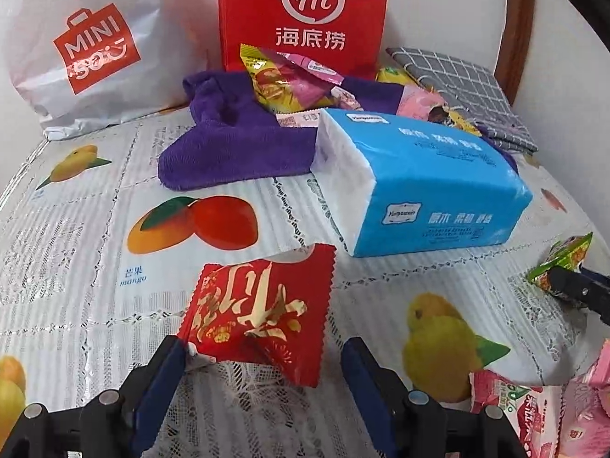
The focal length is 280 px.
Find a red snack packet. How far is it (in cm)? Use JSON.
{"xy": [263, 317], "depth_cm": 9.5}
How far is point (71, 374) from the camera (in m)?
0.107
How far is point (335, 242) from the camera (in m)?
0.164
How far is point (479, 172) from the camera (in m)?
0.128
